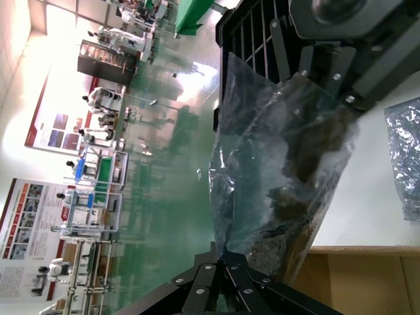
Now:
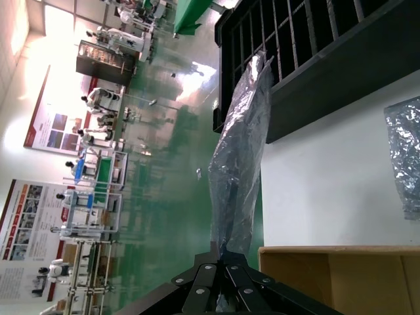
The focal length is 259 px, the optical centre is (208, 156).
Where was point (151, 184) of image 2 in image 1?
[151, 183]
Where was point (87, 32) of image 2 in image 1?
[89, 32]
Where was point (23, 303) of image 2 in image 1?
[23, 302]
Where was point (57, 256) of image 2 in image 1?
[57, 256]
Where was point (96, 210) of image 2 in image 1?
[97, 209]
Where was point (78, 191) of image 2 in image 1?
[78, 191]
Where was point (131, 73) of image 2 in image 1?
[132, 73]
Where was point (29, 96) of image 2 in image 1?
[30, 95]
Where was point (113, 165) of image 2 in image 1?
[113, 165]
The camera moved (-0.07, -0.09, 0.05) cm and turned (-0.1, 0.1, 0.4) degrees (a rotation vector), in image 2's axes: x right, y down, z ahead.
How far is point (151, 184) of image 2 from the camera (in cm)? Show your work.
Same point in image 1: (151, 183)
Lens distortion: small
Corrected for the turn = (151, 183) rotated by (0.1, -0.1, -0.4) degrees = (151, 183)
Shift in y = 183 - 184 = -1 px, too small to triangulate
Depth by eye ≈ 449.8 cm
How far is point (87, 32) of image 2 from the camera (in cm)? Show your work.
Same point in image 1: (89, 32)
Lens distortion: small
Corrected for the turn = (89, 32) rotated by (0.1, -0.1, -0.4) degrees = (87, 32)
Shift in x = 87 - 87 = 0 px, too small to triangulate
Depth by eye ≈ 669.9 cm
